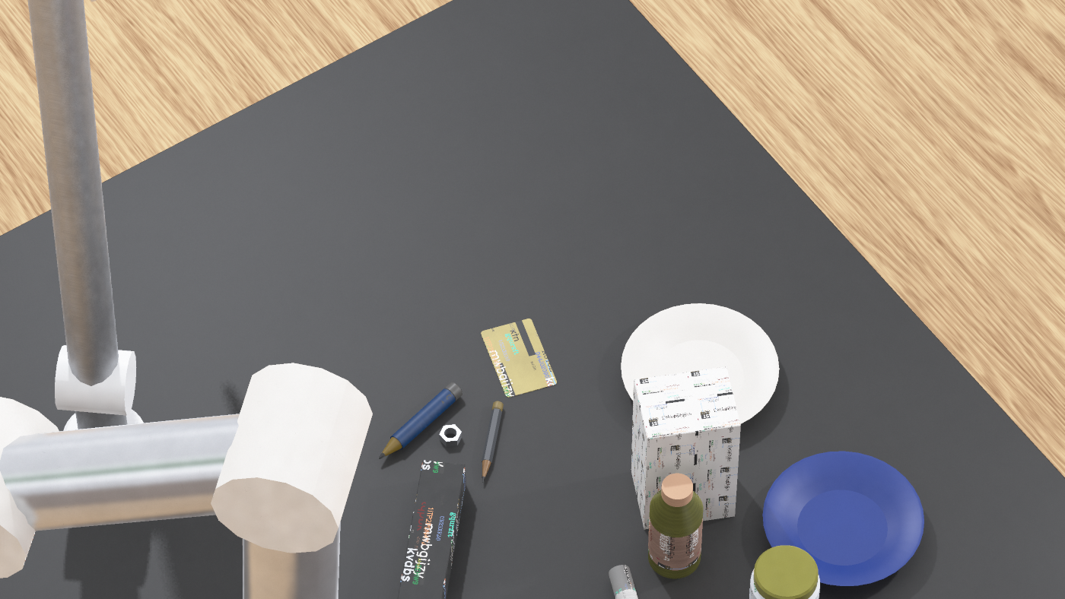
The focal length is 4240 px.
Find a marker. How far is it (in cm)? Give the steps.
Position in the image: (422, 419)
Edges: (379, 458), (459, 386)
Span in the image = √((459 - 379)² + (458 - 386)²) = 108 px
Actual span ≈ 11.2 cm
Depth = focal length × actual span / span in the image = 4240 × 11.2 / 108 = 439.7 cm
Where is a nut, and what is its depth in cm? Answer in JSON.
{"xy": [448, 431], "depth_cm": 420.8}
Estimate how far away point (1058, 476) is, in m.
4.18
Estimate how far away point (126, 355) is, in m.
4.08
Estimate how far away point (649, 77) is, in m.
4.48
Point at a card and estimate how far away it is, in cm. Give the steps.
Position in the image: (519, 357)
Edges: (495, 367), (542, 348)
Span in the image = √((542 - 495)² + (367 - 348)²) = 51 px
Actual span ≈ 5.2 cm
Depth = focal length × actual span / span in the image = 4240 × 5.2 / 51 = 432.3 cm
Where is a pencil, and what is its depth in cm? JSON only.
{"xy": [491, 437], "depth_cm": 419.7}
